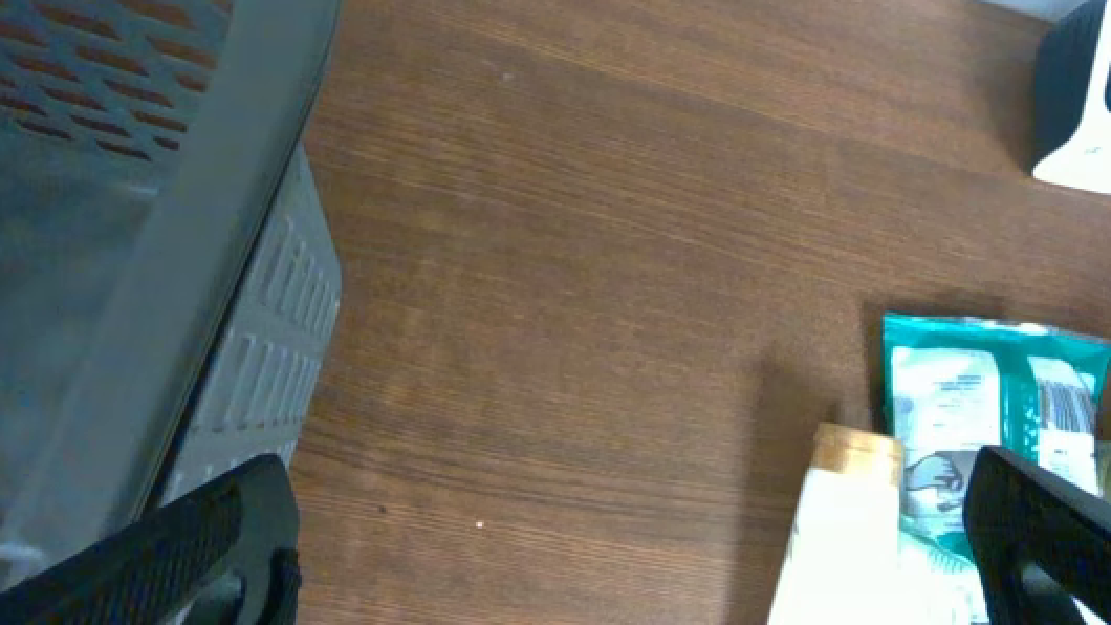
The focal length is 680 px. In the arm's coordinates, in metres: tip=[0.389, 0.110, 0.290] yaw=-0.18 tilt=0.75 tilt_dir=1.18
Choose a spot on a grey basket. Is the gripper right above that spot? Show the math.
Grey basket: at (110, 185)
Going straight down, the gripper lands at: (531, 454)
Gap right in the image ≈ -0.225 m
Gap up in the image ≈ 0.132 m
Image right, in the arm's axes = (cos(yaw), sin(yaw)) = (cos(-0.18), sin(-0.18)) = (0.984, -0.179)
Image up, in the arm's axes = (-sin(yaw), cos(yaw)) = (0.179, 0.984)
Move = gap right × image right + gap up × image up = -0.225 × (0.984, -0.179) + 0.132 × (0.179, 0.984) = (-0.198, 0.170) m
Target = tip + move = (0.389, 0.110) + (-0.198, 0.170) = (0.191, 0.280) m
Length of the move = √((-0.198)² + 0.170²) = 0.261 m
Lined up (within 0.02 m)? 0.261 ≥ 0.02, so no
